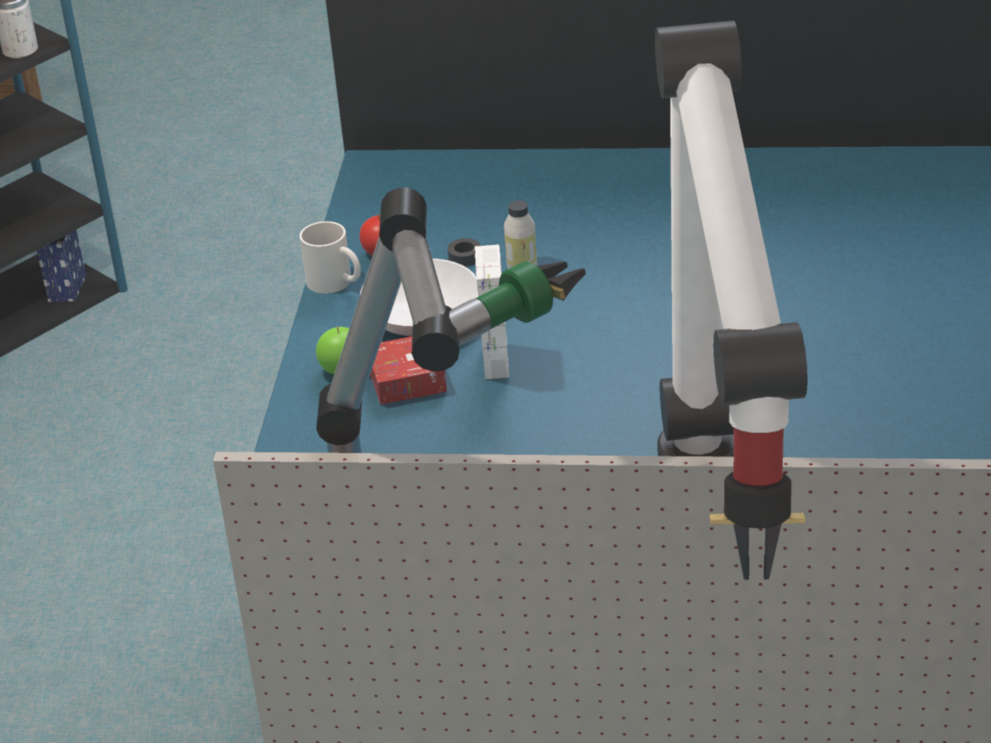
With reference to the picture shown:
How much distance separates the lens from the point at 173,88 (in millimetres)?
5910

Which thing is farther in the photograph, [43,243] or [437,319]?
[43,243]

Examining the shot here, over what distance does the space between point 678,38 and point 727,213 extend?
0.236m

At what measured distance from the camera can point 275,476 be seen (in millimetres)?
3025

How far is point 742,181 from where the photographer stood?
258.2 centimetres

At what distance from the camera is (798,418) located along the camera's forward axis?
10.457 feet

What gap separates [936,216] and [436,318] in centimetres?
113.0

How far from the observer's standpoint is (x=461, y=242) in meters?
3.589

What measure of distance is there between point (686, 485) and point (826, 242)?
2.429 feet

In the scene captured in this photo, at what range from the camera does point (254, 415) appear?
15.472 feet

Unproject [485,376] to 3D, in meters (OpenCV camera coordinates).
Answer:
(-0.015, 0.008, 3.312)

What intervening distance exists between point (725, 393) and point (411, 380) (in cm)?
87.4

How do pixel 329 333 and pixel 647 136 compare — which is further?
pixel 647 136

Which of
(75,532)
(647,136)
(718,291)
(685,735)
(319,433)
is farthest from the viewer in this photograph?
(75,532)

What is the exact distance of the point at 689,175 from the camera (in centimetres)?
276.5

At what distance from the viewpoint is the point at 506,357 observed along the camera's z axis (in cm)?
329.3

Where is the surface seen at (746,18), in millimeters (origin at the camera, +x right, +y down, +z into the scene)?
(414, -582, 3700)

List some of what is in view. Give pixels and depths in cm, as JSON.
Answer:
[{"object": "mug", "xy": [327, 257], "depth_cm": 349.2}]
